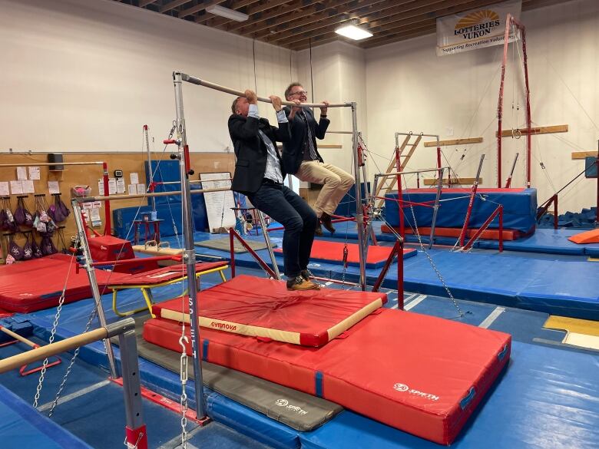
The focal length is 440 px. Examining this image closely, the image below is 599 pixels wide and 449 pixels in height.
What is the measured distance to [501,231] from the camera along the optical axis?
679 cm

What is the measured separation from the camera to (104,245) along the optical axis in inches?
221

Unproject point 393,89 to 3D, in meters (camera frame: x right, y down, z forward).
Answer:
(2.64, -3.79, 12.42)

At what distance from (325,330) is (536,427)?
1.27m

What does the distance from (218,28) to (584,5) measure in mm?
8052

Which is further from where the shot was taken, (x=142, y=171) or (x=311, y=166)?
(x=142, y=171)

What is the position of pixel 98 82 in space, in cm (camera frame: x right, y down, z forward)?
(-379, -268, 838)

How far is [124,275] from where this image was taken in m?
4.89

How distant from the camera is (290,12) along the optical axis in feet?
32.8

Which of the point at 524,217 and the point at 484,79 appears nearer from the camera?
the point at 524,217

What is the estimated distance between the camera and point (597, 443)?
2047mm

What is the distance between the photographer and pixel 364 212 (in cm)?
491

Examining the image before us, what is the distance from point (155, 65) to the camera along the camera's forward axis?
30.6 feet

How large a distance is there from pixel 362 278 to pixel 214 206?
6.61m

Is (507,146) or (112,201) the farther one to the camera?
(507,146)

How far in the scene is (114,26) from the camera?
28.2 ft

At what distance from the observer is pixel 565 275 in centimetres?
502

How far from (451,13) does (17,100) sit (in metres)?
9.08

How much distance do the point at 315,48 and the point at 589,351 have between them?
10794 millimetres

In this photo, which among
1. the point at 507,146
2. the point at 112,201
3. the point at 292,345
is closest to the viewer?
the point at 292,345

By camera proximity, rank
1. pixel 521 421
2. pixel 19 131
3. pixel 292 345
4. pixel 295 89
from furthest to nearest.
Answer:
pixel 19 131 > pixel 295 89 > pixel 292 345 > pixel 521 421

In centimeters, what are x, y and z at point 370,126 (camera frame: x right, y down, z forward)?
(210, -290, 1309)

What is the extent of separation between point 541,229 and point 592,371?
6.20 metres
